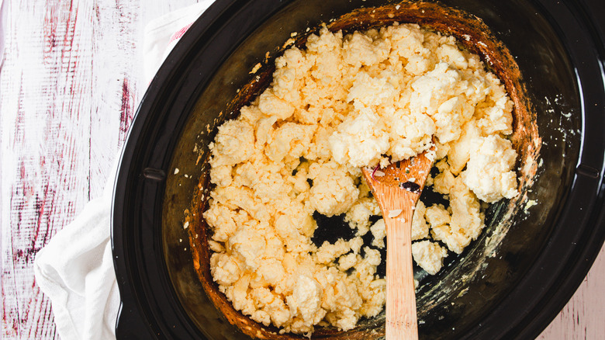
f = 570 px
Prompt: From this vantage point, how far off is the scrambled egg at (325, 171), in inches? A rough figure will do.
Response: Roughly 16 in

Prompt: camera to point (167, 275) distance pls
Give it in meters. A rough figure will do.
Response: Roughly 0.35 m

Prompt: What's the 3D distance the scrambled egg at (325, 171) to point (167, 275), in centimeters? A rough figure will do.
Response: Roughly 13 cm

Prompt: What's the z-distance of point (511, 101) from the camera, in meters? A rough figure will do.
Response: Roughly 0.41 m

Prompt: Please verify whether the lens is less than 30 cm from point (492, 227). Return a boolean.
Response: False

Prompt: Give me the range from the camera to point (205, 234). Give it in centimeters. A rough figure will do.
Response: Roughly 40 cm

